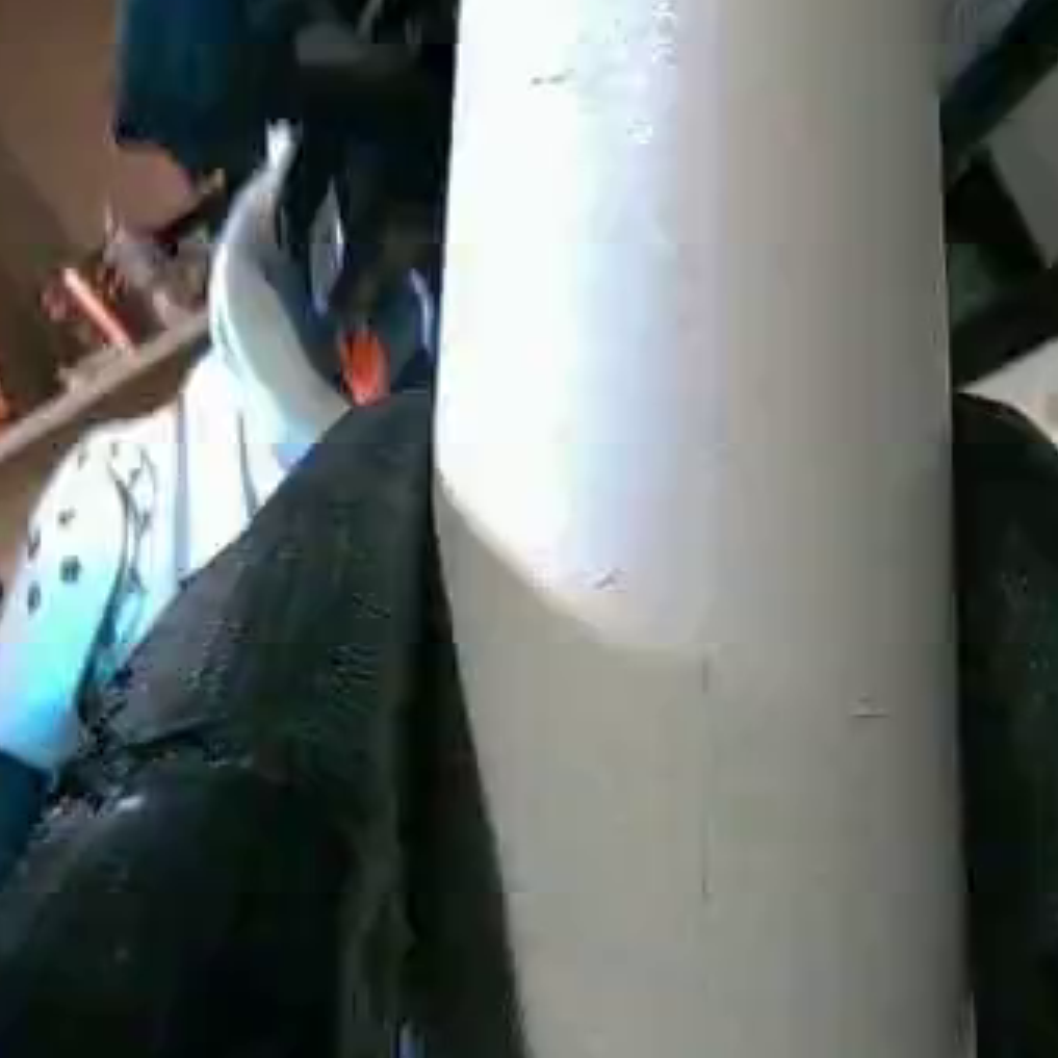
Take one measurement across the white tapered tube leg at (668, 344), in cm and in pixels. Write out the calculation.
Actual size ≈ 3.7 cm
Edge pixels: (440, 350), (942, 337)
Size in pixels = √((942 − 440)² + (350 − 337)²) = 502 px
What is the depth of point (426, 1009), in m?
0.081
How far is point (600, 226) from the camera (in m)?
0.085
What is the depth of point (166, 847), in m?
0.060
